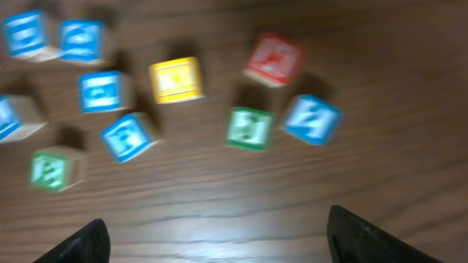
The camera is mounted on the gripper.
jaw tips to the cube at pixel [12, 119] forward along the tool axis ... 133 millimetres.
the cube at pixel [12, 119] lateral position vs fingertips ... Left by 166 millimetres.
